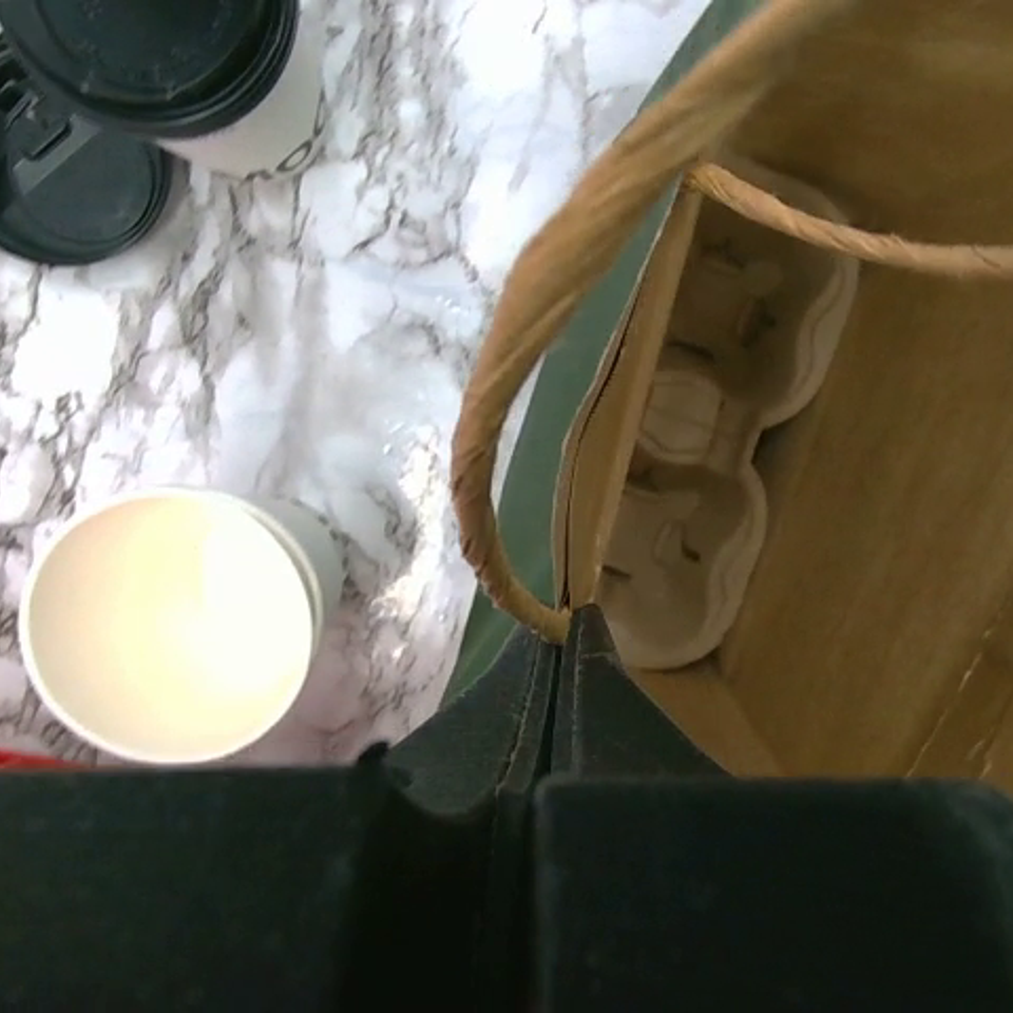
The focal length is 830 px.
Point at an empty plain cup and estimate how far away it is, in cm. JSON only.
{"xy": [171, 627], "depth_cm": 26.9}
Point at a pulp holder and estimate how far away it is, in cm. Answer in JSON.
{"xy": [724, 465], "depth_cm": 36.9}
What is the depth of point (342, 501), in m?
0.380
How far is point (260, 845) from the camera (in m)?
0.032
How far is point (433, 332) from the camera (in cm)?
37.6
